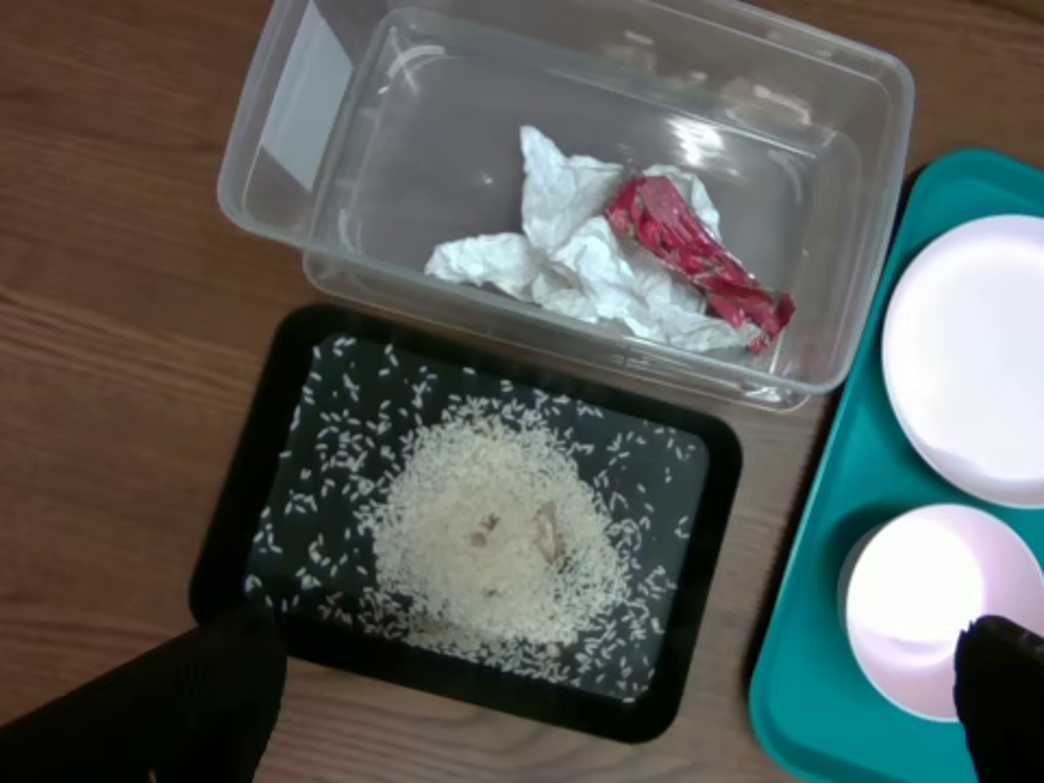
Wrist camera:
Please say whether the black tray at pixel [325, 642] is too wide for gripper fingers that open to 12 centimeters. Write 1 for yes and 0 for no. 1
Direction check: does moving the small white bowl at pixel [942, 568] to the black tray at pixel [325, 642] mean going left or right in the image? left
